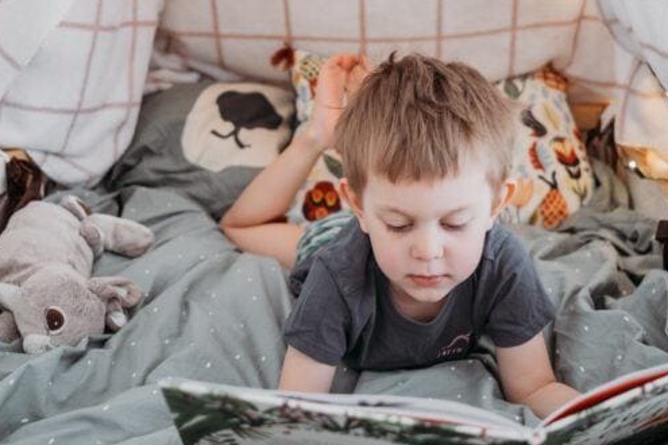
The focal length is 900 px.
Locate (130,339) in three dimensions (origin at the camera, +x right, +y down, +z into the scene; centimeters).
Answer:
(-25, 14, 109)

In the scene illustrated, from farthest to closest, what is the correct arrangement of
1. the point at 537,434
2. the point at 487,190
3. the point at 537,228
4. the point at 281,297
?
the point at 537,228 → the point at 281,297 → the point at 487,190 → the point at 537,434

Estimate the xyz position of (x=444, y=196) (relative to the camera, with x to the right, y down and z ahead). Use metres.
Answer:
(0.11, -0.03, 0.86)

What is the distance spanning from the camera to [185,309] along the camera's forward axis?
1169 mm

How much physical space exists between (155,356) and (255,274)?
208 millimetres

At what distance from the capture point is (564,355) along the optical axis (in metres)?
1.05

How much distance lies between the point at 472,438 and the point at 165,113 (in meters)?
1.16

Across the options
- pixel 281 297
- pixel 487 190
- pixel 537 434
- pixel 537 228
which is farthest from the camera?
pixel 537 228

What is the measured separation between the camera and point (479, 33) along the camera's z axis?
1.63 meters

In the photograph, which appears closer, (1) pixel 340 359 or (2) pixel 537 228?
(1) pixel 340 359

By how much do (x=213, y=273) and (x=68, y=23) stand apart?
49cm

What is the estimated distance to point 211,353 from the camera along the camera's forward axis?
1.06 meters

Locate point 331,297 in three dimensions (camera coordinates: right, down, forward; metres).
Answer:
(0.00, 0.08, 0.96)

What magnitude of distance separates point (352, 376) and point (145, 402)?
248 mm

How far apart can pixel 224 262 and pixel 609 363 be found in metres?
0.55

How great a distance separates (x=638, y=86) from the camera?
4.67 feet

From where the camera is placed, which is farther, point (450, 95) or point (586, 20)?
point (586, 20)

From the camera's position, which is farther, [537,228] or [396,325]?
[537,228]

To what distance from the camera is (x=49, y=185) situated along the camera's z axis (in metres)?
1.48

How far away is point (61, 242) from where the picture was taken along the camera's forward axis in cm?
124

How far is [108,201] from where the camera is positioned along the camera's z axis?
1.52 m

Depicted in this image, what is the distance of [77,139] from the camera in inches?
59.5

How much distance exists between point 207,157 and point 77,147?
0.73 ft
